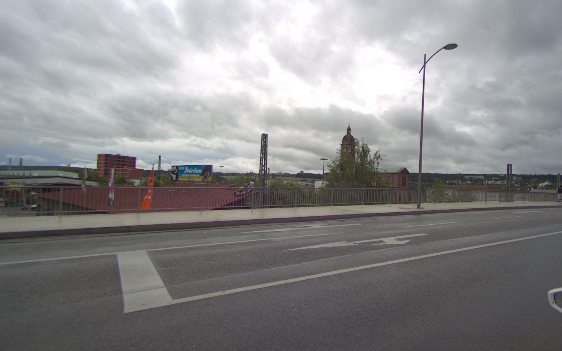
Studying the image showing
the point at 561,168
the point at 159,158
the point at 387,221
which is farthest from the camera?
the point at 159,158

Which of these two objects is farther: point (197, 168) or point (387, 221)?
point (197, 168)

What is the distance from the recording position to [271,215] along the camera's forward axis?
8944mm

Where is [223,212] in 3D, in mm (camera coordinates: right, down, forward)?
(-2067, 1170, 9950)

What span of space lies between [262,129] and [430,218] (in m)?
14.7

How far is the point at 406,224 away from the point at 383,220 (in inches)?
28.3

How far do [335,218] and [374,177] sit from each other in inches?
814

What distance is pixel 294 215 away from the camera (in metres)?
9.34

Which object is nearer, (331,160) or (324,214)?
(324,214)

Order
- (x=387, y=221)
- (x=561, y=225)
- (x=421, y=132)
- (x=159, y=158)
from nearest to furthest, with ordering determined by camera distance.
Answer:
(x=387, y=221)
(x=561, y=225)
(x=421, y=132)
(x=159, y=158)

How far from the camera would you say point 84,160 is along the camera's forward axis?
111 ft

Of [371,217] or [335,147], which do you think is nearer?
[371,217]

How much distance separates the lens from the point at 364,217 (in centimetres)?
920

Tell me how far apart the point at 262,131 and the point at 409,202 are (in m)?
11.4

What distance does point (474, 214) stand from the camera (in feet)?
41.3

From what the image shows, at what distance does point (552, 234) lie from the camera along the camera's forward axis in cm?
735

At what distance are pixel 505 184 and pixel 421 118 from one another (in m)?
36.5

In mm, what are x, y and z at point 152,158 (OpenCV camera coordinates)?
(-10704, -1489, 23642)

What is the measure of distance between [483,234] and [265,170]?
53.8 feet

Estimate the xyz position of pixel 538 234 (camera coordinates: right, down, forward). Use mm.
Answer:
(6288, 1350, 7095)

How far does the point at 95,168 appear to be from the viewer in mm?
10546

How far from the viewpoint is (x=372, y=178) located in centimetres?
2771

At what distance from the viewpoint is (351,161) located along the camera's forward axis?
89.4 ft
